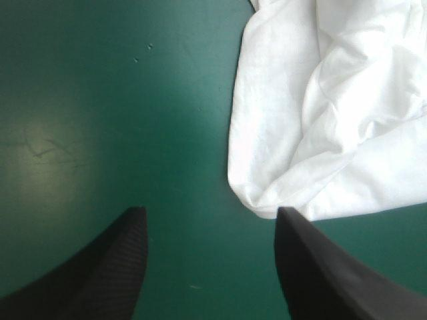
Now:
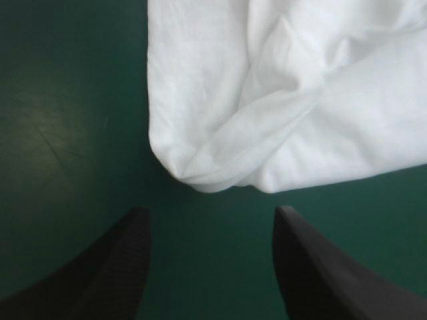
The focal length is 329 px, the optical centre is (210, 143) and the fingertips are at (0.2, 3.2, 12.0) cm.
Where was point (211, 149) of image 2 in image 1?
[277, 188]
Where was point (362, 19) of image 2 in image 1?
[383, 110]
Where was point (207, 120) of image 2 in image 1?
[269, 167]
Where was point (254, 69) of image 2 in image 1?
[308, 135]
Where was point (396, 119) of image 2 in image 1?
[398, 172]
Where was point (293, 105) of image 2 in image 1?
[336, 162]
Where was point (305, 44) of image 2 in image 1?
[346, 123]
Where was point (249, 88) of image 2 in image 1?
[303, 147]
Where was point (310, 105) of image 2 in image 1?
[346, 162]
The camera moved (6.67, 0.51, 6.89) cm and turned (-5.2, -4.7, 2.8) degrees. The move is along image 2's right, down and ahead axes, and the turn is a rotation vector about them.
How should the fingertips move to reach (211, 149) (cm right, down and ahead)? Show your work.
In image 1: (277, 188)
Lens distortion: small
Without the rotation = (277, 188) rotated by (5.2, 4.7, -2.8) degrees = (306, 154)
Shift in x = 306 - 211 = 95 px
Pixels from centre = 306 - 210 = 96 px
Depth = (focal length · move right - pixels from centre · move ahead) / shift = (329 · 6.67 - 96 · 6.89) / 95 = (2194.43 - 661.44) / 95 = 1532.99 / 95 = 16.1 cm
Right of the camera = (x - centre x) · depth / focal length = (211 - 210) · 16.1 / 329 = 0.0 cm
Down from the camera = (y - centre y) · depth / focal length = (149 - 143) · 16.1 / 329 = 0.3 cm
Offset = (right, down, depth) - fingertips = (0.0, 0.3, 16.1) - (0.2, 3.2, 12.0) = (-0.2, -2.9, 4.1) cm
Is that point where the fingertips would close? no
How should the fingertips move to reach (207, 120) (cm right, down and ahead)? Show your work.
In image 1: (269, 167)
Lens distortion: small
Without the rotation = (269, 167) rotated by (5.2, 4.7, -2.8) degrees = (298, 134)
Shift in x = 298 - 207 = 91 px
Pixels from centre = 298 - 210 = 88 px
Depth = (focal length · move right - pixels from centre · move ahead) / shift = (329 · 6.67 - 88 · 6.89) / 91 = (2194.43 - 606.32) / 91 = 1588.11 / 91 = 17.5 cm
Right of the camera = (x - centre x) · depth / focal length = (207 - 210) · 17.5 / 329 = -0.2 cm
Down from the camera = (y - centre y) · depth / focal length = (120 - 143) · 17.5 / 329 = -1.2 cm
Offset = (right, down, depth) - fingertips = (-0.2, -1.2, 17.5) - (0.2, 3.2, 12.0) = (-0.4, -4.4, 5.5) cm
Is that point where the fingertips would close? no
